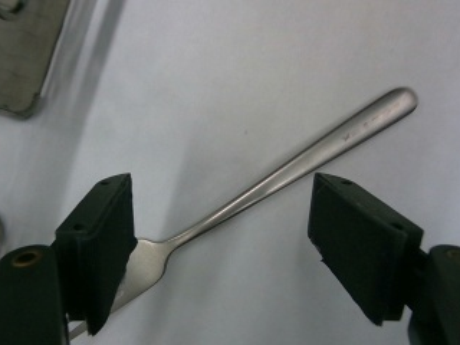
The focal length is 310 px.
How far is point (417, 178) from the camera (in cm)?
13.8
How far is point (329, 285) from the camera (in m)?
0.140
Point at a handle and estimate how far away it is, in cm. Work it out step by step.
Location: (394, 105)
Edges: (170, 245), (413, 94)
Apparent size = sqrt((413 - 170)^2 + (245 - 94)^2) = 286 px
Real size: about 12.9 cm
Depth = focal length * real size / apparent size = 310 * 12.9 / 286 = 14.0 cm
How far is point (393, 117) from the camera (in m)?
0.138
